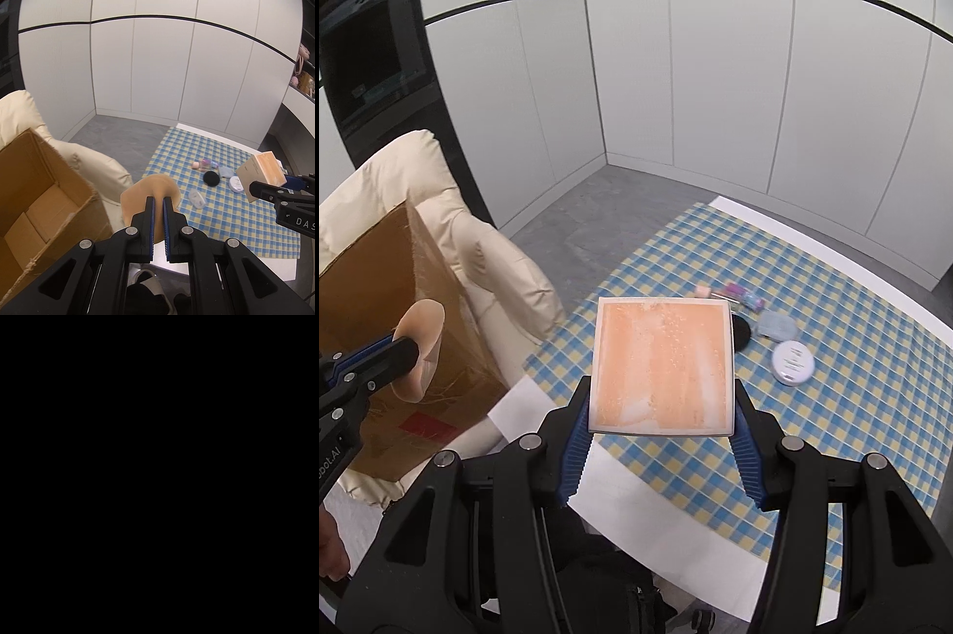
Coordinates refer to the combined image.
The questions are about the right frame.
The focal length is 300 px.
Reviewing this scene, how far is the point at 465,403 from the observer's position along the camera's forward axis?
0.341m

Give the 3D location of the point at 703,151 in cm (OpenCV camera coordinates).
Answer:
(30.4, -76.8, 121.2)

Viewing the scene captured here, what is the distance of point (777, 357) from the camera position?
0.344 m

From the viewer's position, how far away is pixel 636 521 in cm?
27.3

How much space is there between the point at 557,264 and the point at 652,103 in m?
0.871

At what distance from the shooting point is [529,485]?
6.3 centimetres

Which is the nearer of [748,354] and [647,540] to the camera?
[647,540]

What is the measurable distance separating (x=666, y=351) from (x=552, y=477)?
0.059 meters

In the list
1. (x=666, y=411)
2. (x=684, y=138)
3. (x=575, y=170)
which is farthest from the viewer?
(x=575, y=170)

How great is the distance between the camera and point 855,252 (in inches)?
42.18

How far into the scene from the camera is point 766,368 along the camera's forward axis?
14.00 inches

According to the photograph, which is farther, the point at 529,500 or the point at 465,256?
the point at 465,256

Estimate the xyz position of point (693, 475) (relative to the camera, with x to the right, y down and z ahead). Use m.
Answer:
(0.062, 0.176, 0.295)

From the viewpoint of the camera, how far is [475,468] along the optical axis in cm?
7.2

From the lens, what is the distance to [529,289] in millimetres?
388

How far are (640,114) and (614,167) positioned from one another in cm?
42.0

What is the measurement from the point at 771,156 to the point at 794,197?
206mm
